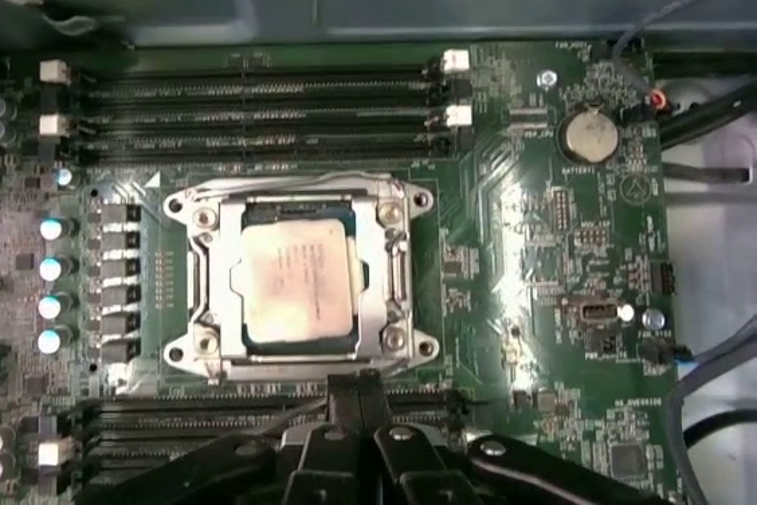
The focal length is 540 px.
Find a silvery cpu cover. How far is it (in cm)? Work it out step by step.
Location: (397, 265)
Opposite edges: (294, 178), (301, 379)
Size in pixels = √((301 - 294)² + (379 - 178)²) = 201 px
Actual size ≈ 7.5 cm
Distance from the camera = focal length · actual size / size in pixels = 540 · 7.5 / 201 = 20.1 cm
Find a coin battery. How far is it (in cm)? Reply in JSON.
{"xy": [589, 133], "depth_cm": 20.2}
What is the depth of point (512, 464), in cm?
10.2
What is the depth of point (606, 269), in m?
0.204
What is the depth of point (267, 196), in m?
0.201
